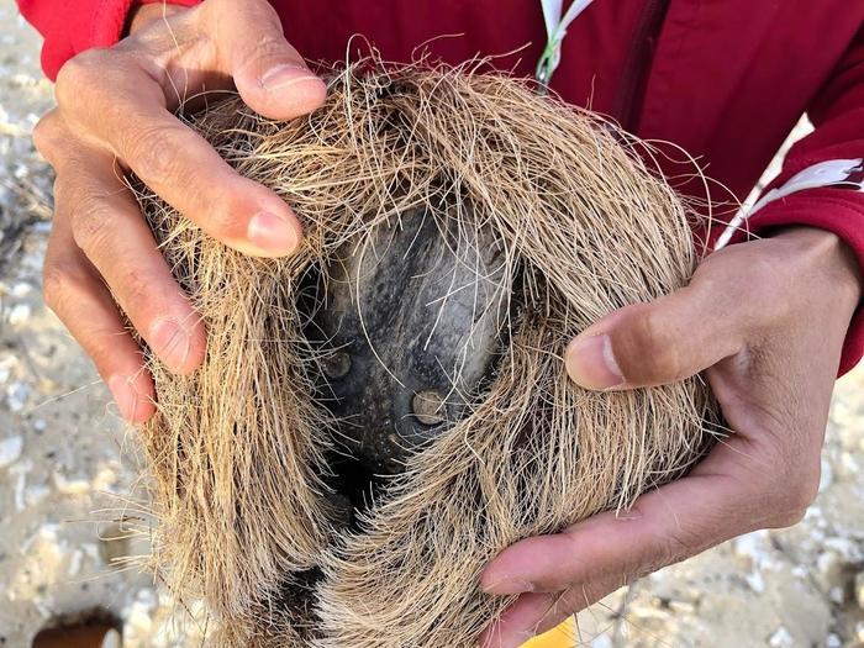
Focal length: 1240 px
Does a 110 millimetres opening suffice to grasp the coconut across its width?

No.

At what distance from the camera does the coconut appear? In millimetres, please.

Roughly 393 millimetres.

